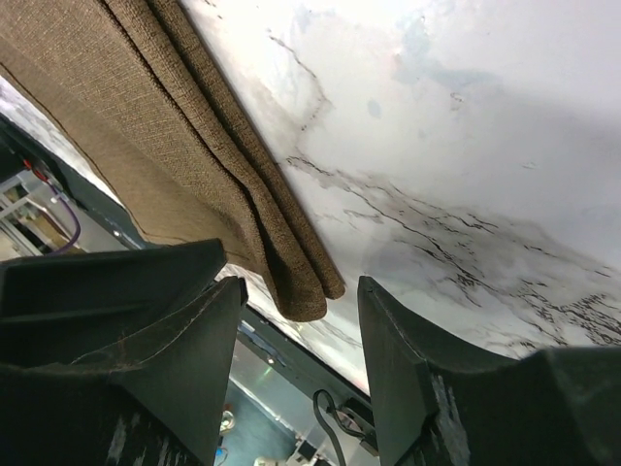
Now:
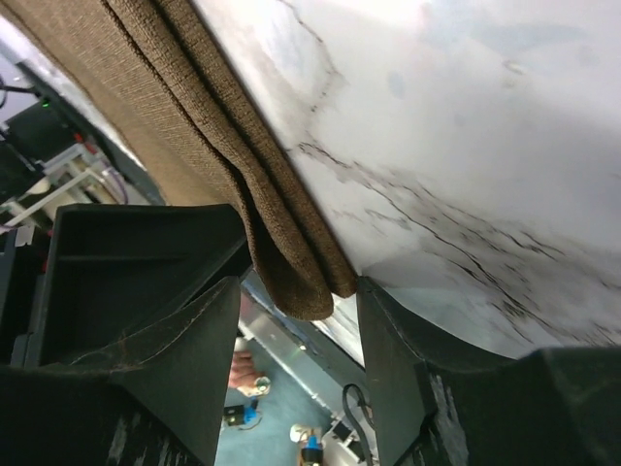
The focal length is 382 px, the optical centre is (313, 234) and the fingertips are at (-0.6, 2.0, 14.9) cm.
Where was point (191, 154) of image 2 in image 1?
[188, 176]
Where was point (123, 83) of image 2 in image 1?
[122, 112]
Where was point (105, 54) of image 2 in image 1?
[104, 86]
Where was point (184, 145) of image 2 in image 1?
[182, 167]
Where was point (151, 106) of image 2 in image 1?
[151, 132]
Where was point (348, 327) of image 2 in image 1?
[321, 329]
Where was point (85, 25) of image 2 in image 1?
[84, 61]
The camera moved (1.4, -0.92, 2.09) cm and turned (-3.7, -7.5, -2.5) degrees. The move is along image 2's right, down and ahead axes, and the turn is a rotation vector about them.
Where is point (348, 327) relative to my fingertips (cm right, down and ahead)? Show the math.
Same point in image 1: (321, 329)
Lens distortion: small
With the camera's turn undone = (321, 329) rotated by (3.7, 7.5, 2.5) degrees = (367, 305)
Disparity in y = 305 - 327 = -22 px
Pixels from centre = 305 - 234 = 71 px
Depth = (focal length · move down - pixels from centre · move ahead) / disparity = (382 · (-0.92) - 71 · 2.09) / (-22) = (-351.44 - 148.39) / (-22) = -499.83 / (-22) = 22.7 cm
Right of the camera = (x - centre x) · depth / focal length = (348 - 313) · 22.7 / 382 = 2.1 cm
Down from the camera = (y - centre y) · depth / focal length = (327 - 234) · 22.7 / 382 = 5.5 cm
Offset = (right, down, depth) - fingertips = (2.1, 5.5, 22.7) - (-0.6, 2.0, 14.9) = (2.7, 3.5, 7.8) cm
Between the fingers? no
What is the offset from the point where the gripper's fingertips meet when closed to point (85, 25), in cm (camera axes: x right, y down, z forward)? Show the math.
Same point in image 1: (84, 61)
Lens distortion: small
With the camera's turn undone = (84, 61) rotated by (3.7, 7.5, 2.5) degrees = (149, 34)
Disparity in x = 149 - 85 = 64 px
Pixels from centre = 149 - 313 = -164 px
Depth = (focal length · move right - pixels from centre · move ahead) / disparity = (382 · 1.4 - (-164) · 2.09) / 64 = (534.8 - (-342.76)) / 64 = 877.56 / 64 = 13.7 cm
Right of the camera ≈ -8.3 cm
Down from the camera ≈ -7.6 cm
Offset = (right, down, depth) - fingertips = (-8.3, -7.6, 13.7) - (-0.6, 2.0, 14.9) = (-7.7, -9.6, -1.2) cm
Between the fingers? no
